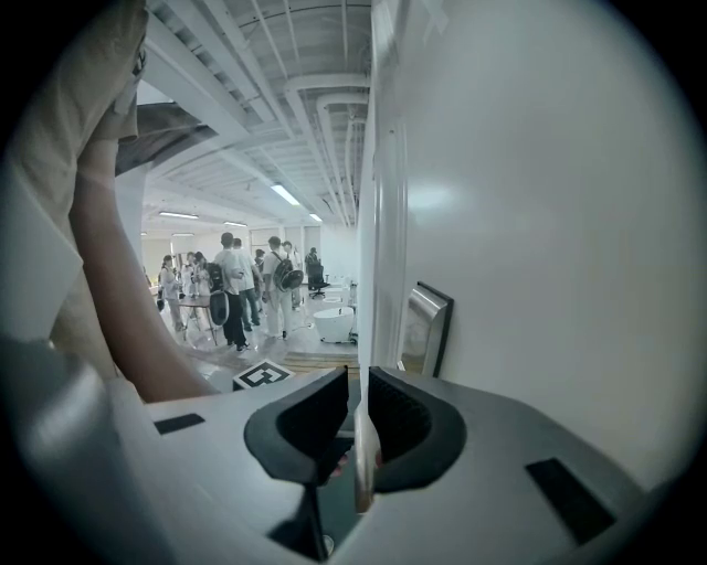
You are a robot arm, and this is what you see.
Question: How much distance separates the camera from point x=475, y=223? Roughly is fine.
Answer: The distance from the camera to point x=475, y=223 is 9 cm.

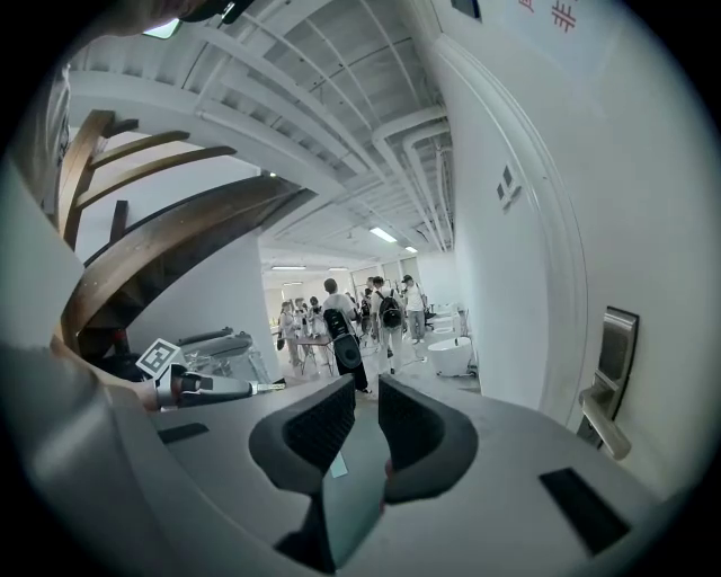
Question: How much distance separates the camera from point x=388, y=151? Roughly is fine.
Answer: The distance from the camera to point x=388, y=151 is 107 cm.

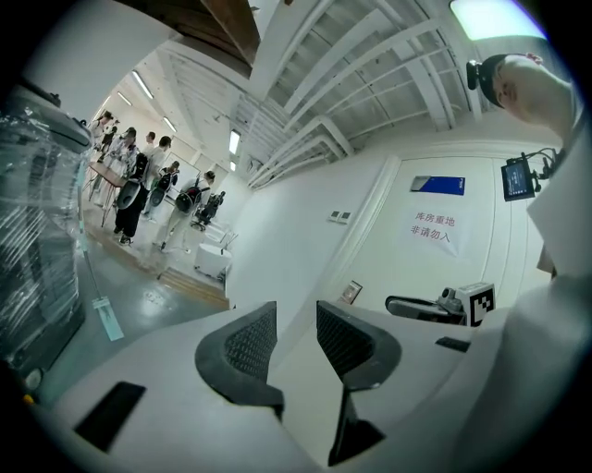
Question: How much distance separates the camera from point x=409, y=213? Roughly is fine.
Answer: The distance from the camera to point x=409, y=213 is 60 cm.

